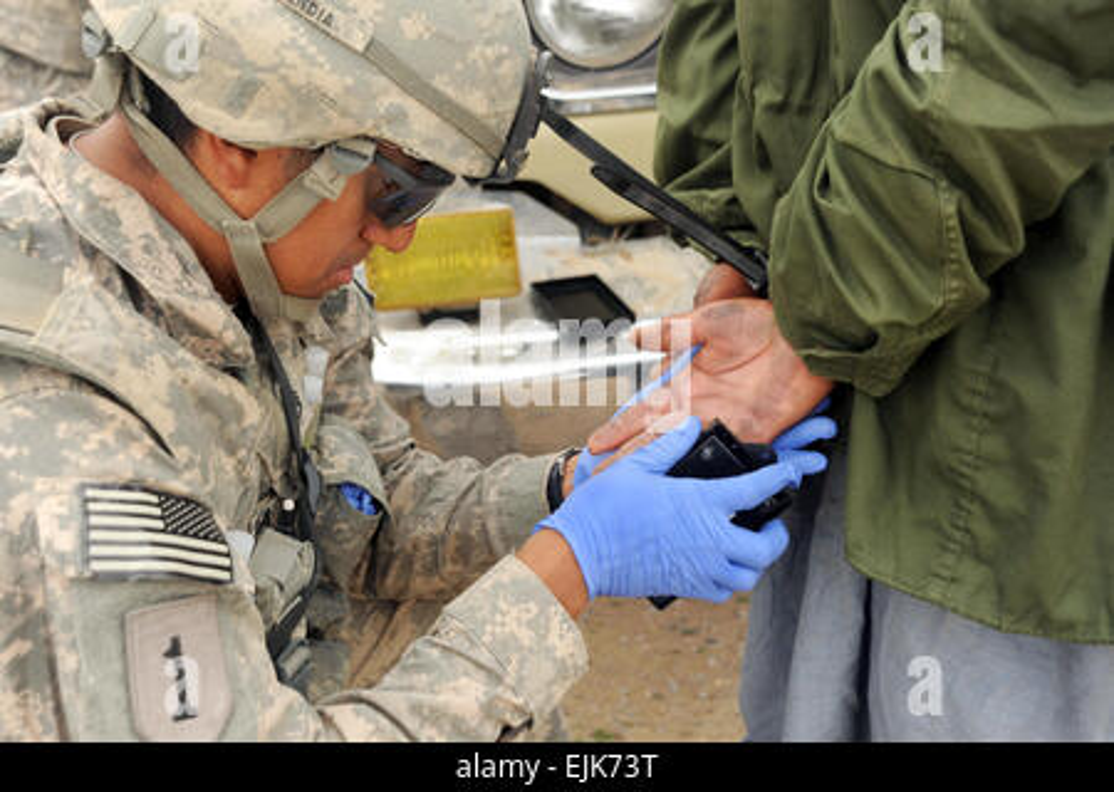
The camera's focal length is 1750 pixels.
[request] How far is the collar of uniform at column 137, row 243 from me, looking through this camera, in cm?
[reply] 113.1 cm
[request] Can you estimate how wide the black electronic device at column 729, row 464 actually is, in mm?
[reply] 84 mm
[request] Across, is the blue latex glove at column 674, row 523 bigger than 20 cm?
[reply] nope
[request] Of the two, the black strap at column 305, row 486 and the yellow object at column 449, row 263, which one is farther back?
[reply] the yellow object
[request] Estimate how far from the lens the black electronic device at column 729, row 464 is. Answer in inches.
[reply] 47.1 in
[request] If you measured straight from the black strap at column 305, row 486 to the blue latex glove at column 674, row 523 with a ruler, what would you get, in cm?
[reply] 28.8 cm
